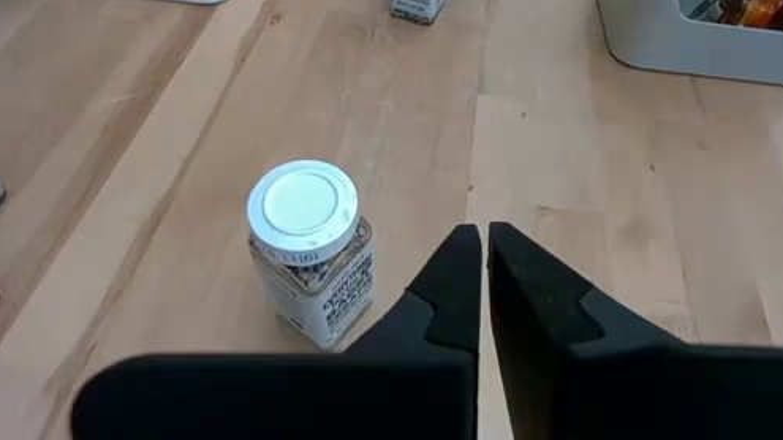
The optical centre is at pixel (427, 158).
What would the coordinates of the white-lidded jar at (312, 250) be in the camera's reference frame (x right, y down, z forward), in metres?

-0.046, 0.036, 0.197

